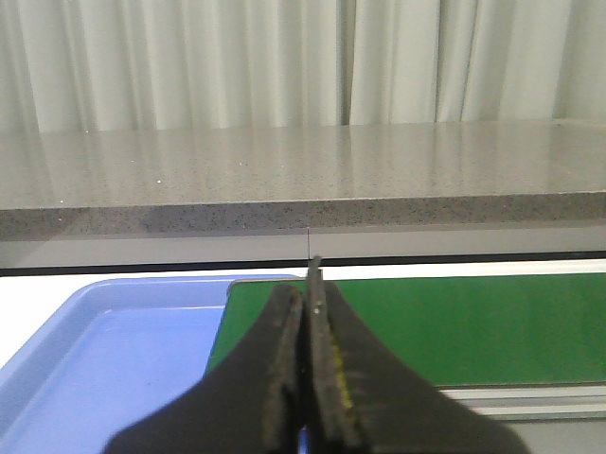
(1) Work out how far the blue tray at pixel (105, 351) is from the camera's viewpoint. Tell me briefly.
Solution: Approximately 17.8 inches.
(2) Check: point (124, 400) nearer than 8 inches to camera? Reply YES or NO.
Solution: NO
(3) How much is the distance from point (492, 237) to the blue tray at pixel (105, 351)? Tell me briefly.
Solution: About 18.9 inches, straight-line.
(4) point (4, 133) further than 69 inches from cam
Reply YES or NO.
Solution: NO
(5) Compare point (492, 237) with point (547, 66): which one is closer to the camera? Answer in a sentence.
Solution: The closer one is point (492, 237).
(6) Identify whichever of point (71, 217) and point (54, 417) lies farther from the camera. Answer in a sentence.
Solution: That's point (71, 217).
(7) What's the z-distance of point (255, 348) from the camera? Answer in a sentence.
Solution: That's 3.2 inches.
